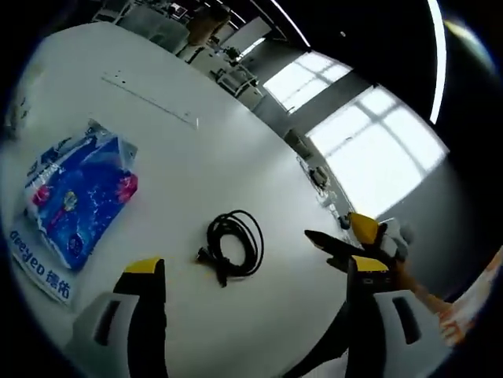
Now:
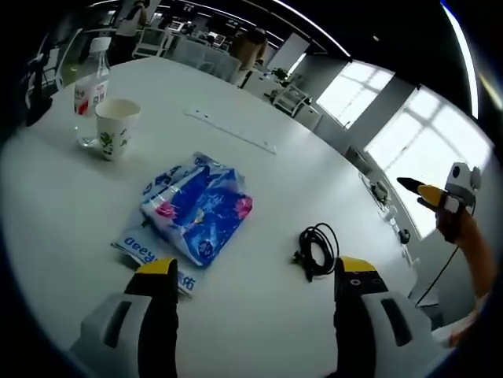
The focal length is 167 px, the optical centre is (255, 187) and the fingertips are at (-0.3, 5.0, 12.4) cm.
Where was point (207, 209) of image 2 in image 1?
[81, 192]
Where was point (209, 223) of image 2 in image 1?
[82, 210]
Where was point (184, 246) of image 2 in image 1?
[51, 241]
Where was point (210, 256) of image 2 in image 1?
[79, 255]
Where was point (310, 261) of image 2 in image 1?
[221, 259]
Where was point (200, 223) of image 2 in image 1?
[72, 211]
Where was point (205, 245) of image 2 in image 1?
[75, 240]
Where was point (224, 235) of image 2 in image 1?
[99, 227]
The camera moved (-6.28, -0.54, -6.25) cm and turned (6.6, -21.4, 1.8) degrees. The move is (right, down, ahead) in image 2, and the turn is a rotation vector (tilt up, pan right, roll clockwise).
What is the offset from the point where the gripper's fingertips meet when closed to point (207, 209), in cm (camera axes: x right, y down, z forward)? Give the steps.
Match in image 1: (81, 192)
Lens distortion: too large to triangulate
Estimated depth ≈ 20.6 cm
Right of the camera ≈ -6.3 cm
Down from the camera ≈ 2.8 cm
Offset = (right, down, depth) − fingertips = (-6.3, 2.8, 20.6) − (-0.3, 5.0, 12.4) = (-6.0, -2.2, 8.2) cm
Is that point where the fingertips would close? no
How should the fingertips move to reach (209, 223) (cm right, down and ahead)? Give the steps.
Match in image 1: (82, 210)
Lens distortion: too large to triangulate
Estimated depth ≈ 20.1 cm
Right of the camera ≈ -5.9 cm
Down from the camera ≈ 4.5 cm
Offset = (right, down, depth) − fingertips = (-5.9, 4.5, 20.1) − (-0.3, 5.0, 12.4) = (-5.6, -0.5, 7.7) cm
Is that point where the fingertips would close? no
